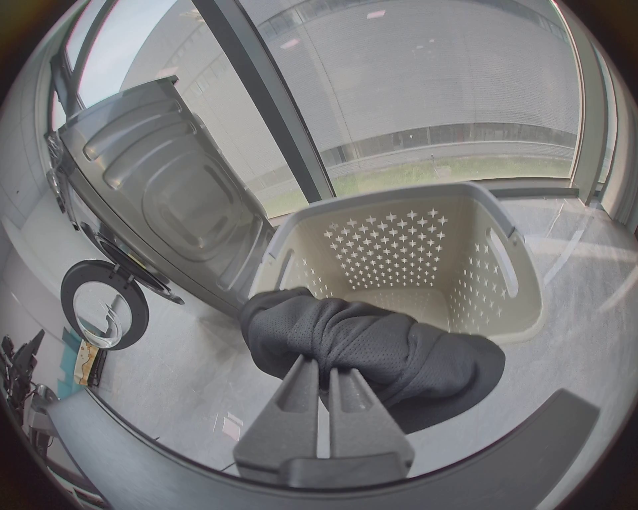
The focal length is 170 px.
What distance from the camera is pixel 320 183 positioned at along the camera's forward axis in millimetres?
702

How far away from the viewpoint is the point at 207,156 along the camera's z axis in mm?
412

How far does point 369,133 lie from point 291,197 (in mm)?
493

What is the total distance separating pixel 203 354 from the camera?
0.648 metres

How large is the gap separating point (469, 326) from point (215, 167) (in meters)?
0.766

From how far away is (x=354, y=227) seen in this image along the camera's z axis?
1.146 ft

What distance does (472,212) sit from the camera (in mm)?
224

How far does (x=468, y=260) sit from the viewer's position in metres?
0.276

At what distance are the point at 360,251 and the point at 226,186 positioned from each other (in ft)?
1.460

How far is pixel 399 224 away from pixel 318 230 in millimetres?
167

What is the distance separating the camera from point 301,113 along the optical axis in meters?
0.554

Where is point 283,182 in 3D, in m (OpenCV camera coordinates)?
(-0.180, -0.365, 0.827)

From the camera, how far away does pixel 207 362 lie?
0.613 metres

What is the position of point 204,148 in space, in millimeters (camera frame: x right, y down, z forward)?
(-337, -312, 400)

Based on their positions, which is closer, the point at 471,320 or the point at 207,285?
the point at 471,320

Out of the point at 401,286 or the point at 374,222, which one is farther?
the point at 401,286

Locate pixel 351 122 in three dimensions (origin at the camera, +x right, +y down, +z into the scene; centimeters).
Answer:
(12.7, -50.8, 55.8)

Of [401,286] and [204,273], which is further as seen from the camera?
[401,286]

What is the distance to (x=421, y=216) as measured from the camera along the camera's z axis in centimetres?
28.6

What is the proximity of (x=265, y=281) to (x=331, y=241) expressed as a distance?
176 mm

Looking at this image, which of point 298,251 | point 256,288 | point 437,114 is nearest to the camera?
point 256,288

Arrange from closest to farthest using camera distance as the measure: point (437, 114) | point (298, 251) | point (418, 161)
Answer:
point (298, 251)
point (437, 114)
point (418, 161)

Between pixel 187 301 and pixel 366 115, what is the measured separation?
897 millimetres
